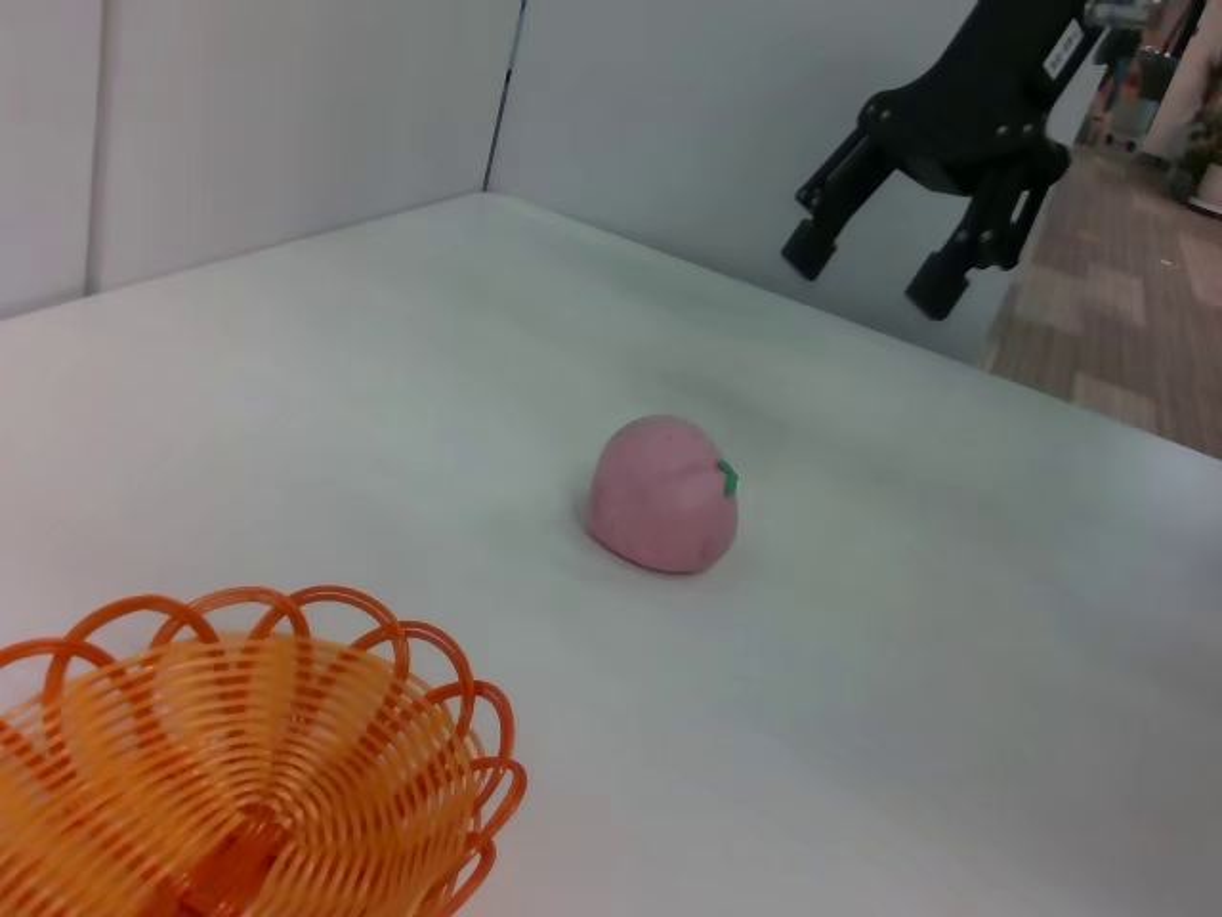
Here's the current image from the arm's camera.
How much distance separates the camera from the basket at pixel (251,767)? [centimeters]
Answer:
29.6
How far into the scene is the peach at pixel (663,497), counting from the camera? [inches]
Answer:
16.9
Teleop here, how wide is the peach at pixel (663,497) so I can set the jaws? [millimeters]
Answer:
57
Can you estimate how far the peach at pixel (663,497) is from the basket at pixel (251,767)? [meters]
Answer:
0.186
